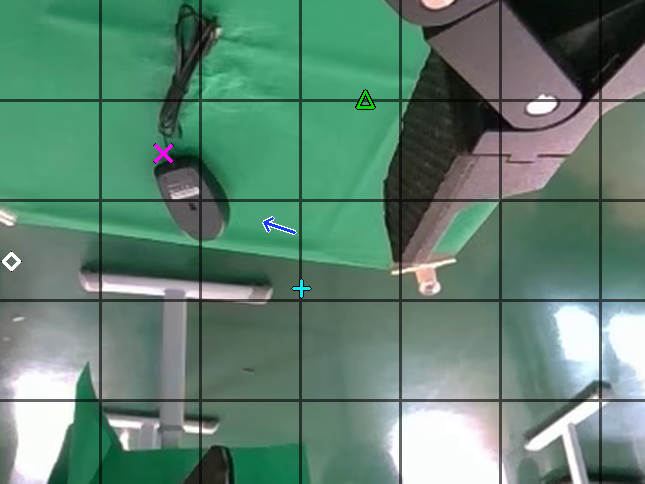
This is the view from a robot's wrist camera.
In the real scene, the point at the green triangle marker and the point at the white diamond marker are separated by 1464 millimeters, point to point.
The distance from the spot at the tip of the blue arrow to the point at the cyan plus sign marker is 1323 millimeters.
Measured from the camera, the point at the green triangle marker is 746 millimeters away.
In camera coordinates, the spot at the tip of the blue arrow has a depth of 875 millimeters.
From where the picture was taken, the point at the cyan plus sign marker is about 2190 millimeters away.
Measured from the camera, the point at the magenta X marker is 777 millimeters away.
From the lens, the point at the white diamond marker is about 1939 millimeters away.
